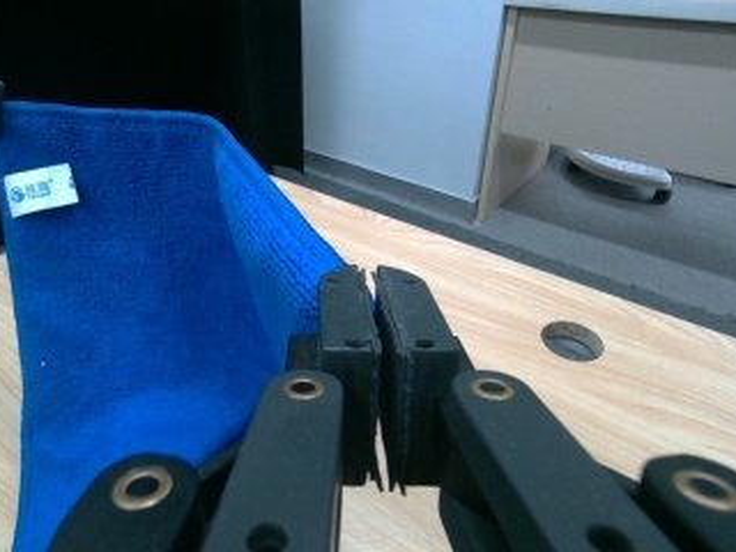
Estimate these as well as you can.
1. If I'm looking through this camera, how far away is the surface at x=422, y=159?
1.74m or so.
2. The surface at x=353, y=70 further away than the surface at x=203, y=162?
yes
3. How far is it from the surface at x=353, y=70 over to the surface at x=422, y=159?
I'd say 0.38m.
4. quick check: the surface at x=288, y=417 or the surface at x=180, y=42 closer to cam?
The surface at x=288, y=417, it seems.
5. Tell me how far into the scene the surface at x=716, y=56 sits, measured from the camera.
1.20m, roughly.
